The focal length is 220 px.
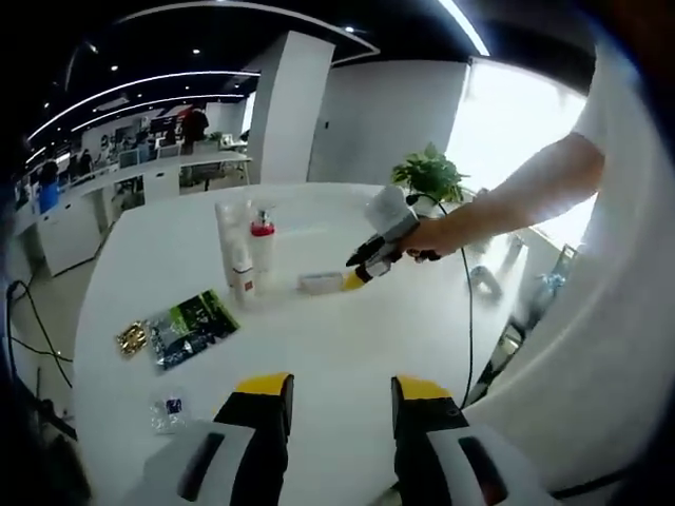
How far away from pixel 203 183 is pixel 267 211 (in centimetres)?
335.2

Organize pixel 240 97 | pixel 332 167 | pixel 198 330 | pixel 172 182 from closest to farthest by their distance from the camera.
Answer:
pixel 198 330, pixel 172 182, pixel 332 167, pixel 240 97

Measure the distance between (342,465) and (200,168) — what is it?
11.826 feet

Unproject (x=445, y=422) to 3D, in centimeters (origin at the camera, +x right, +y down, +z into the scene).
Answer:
(3.8, 5.5, 6.4)

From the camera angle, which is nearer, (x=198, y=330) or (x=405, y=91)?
(x=198, y=330)

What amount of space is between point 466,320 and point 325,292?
32.0cm

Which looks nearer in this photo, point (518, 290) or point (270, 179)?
point (518, 290)

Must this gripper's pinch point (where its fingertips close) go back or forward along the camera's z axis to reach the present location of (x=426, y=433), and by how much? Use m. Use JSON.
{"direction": "back", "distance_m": 0.066}

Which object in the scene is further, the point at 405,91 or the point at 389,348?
the point at 405,91

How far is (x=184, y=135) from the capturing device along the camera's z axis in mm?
2617

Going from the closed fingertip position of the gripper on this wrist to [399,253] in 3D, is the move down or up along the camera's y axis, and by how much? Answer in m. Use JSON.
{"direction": "up", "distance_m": 0.086}

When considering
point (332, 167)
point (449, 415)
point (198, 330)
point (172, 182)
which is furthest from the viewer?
point (332, 167)

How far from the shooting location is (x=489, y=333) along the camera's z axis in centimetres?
41.7

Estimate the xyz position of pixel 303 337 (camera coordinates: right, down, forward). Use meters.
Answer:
(-0.065, 0.099, 0.336)

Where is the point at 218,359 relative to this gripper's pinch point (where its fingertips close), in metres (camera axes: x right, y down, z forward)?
(-0.176, 0.071, 0.141)

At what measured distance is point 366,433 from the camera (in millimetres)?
225

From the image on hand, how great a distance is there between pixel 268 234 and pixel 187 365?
9.47 inches

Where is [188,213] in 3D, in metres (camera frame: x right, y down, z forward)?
(-0.556, -0.219, 0.629)

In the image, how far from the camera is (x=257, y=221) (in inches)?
12.95

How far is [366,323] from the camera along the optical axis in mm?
389

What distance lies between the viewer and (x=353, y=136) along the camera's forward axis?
2.802 metres

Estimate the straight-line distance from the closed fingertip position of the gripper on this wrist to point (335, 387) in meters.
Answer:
0.182

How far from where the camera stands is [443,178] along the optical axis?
916 mm

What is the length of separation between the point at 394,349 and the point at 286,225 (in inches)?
19.44

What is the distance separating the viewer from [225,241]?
0.301 m

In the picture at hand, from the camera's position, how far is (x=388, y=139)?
2.481m

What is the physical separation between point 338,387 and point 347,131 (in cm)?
345.1
